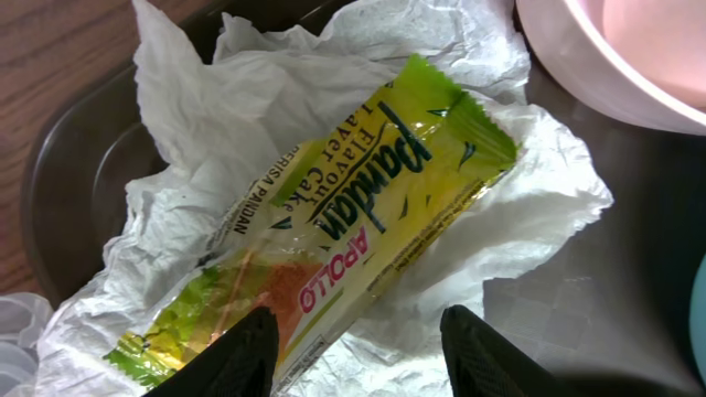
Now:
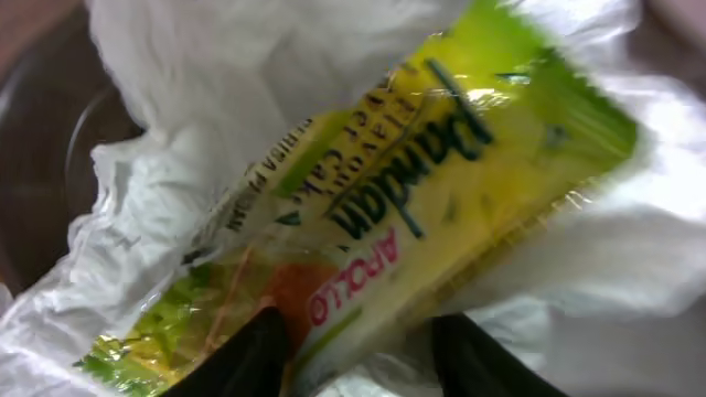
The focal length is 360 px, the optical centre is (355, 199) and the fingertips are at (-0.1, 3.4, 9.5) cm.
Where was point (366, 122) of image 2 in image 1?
[339, 148]
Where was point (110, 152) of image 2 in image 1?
[140, 185]
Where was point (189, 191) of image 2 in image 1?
[202, 213]
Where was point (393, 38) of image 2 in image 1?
[357, 91]
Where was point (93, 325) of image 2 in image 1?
[121, 326]
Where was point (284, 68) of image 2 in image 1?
[278, 117]
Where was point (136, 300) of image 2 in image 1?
[157, 301]
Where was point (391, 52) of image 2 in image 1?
[354, 98]
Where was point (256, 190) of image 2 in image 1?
[258, 200]
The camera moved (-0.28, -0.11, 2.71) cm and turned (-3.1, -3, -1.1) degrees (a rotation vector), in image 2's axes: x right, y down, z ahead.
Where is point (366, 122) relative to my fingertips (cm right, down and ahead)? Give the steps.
Match in image 1: (339, 148)
Lens distortion: small
Without the rotation = (339, 148) rotated by (3.1, 3, 1.1) degrees = (359, 128)
Disparity in x = 359 - 366 = -7 px, too small to triangulate
Depth: about 7.7 cm
Right of the camera = (x - centre x) * depth / focal length = (366 - 355) * 7.7 / 360 = 0.2 cm
Down from the camera = (y - centre y) * depth / focal length = (122 - 199) * 7.7 / 360 = -1.6 cm
Offset = (right, down, depth) - fingertips = (0.2, -1.6, 7.7) - (-0.1, 3.4, 9.5) = (0.3, -5.0, -1.8) cm
Between the fingers? no
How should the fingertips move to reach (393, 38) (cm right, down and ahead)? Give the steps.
Match in image 1: (357, 91)
Lens distortion: small
Without the rotation = (357, 91) rotated by (3.1, 3, 1.1) degrees = (378, 69)
Disparity in y = 69 - 38 = 31 px
Pixels from centre = 69 - 199 = -130 px
Depth = (focal length * move down - pixels from centre * move ahead) / disparity = (360 * (-0.11) - (-130) * 2.71) / 31 = (-39.6 - (-352.3)) / 31 = 312.7 / 31 = 10.1 cm
Right of the camera = (x - centre x) * depth / focal length = (393 - 355) * 10.1 / 360 = 1.1 cm
Down from the camera = (y - centre y) * depth / focal length = (38 - 199) * 10.1 / 360 = -4.5 cm
Offset = (right, down, depth) - fingertips = (1.1, -4.5, 10.1) - (-0.1, 3.4, 9.5) = (1.2, -7.9, 0.6) cm
Between the fingers? no
